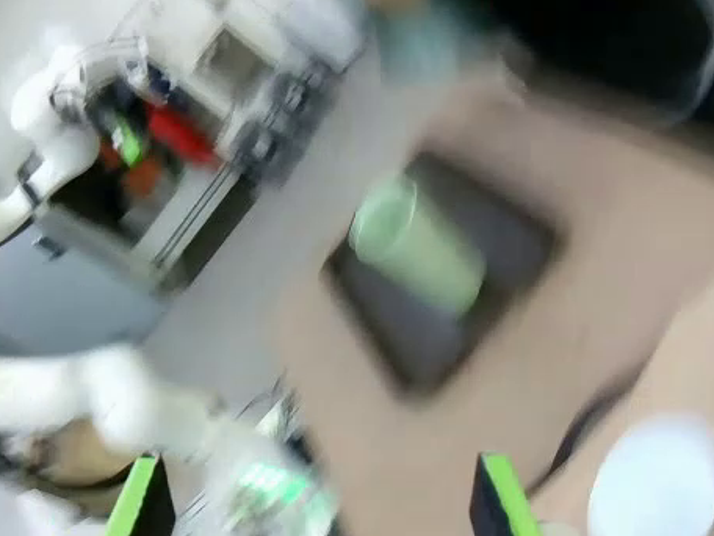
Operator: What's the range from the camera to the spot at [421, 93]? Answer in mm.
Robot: 2971 millimeters
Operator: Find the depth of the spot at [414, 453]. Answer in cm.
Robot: 64.6 centimeters
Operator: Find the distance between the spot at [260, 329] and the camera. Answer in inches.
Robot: 114.8 inches
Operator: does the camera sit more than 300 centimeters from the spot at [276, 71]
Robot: yes
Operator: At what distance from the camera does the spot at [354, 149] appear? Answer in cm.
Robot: 320.5 centimeters
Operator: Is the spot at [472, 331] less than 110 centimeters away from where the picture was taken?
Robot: yes
